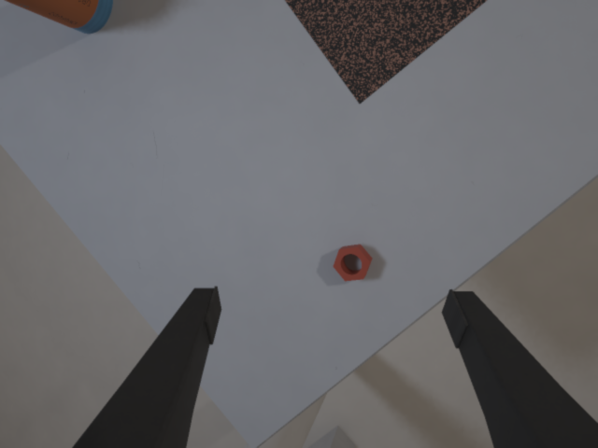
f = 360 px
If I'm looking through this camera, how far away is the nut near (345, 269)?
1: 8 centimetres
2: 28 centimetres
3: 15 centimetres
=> 2
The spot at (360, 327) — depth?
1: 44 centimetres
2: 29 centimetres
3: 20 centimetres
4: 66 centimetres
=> 2
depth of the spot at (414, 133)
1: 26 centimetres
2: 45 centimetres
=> 1
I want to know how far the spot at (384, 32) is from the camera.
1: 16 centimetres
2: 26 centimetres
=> 2
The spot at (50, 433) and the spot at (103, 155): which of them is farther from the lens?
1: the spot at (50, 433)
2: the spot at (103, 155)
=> 1
